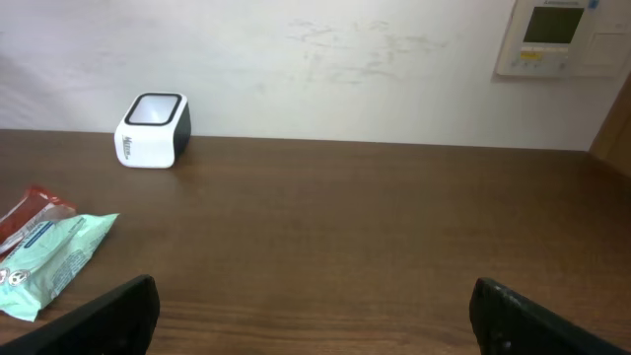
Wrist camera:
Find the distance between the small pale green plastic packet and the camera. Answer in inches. I'd say 11.0 in.
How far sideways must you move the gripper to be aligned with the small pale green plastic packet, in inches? Maybe 9.2 in left.
